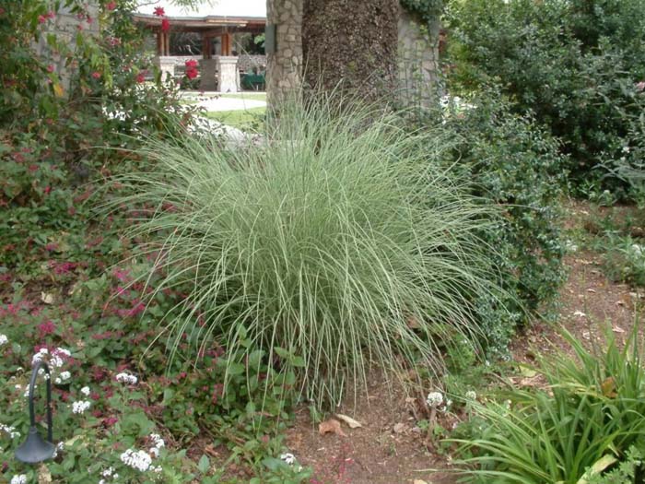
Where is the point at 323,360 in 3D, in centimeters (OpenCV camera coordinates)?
(1, 53, 319)

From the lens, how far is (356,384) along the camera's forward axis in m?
3.16

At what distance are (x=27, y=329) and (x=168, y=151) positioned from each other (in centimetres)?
120

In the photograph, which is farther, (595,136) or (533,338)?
(595,136)

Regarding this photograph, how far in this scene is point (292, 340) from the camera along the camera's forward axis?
300cm

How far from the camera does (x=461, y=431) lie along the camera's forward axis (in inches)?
113

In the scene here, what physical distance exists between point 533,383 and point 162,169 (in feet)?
7.07

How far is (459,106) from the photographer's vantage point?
4.57 metres

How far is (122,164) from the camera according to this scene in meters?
4.38

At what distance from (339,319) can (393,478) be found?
28.7 inches

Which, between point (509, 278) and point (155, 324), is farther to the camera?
point (509, 278)

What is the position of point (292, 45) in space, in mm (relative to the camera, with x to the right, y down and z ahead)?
(-460, -3014, 11000)

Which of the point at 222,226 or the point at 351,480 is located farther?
the point at 222,226

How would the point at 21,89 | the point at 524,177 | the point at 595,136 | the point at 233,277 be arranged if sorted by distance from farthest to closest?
the point at 595,136 > the point at 21,89 > the point at 524,177 > the point at 233,277

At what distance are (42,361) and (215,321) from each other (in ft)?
2.54

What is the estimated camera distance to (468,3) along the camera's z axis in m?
8.69

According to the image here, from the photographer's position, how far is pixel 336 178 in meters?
3.25

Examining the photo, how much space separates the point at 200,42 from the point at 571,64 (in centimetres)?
2033

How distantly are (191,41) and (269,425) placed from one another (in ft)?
71.6

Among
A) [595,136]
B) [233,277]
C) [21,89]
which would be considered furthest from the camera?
[595,136]

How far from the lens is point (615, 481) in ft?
7.18

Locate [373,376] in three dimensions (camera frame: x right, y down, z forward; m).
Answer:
(0.24, 0.64, 3.39)

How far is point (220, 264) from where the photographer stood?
3.14 metres
